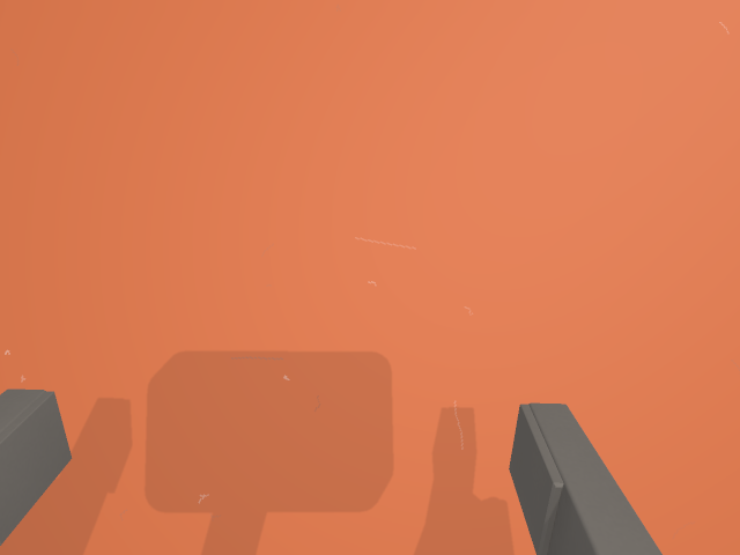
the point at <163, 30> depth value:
18 centimeters.
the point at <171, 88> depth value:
17 centimeters.
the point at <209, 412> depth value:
16 centimeters.
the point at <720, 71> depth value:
17 centimeters.
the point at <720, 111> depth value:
17 centimeters.
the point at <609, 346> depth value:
16 centimeters.
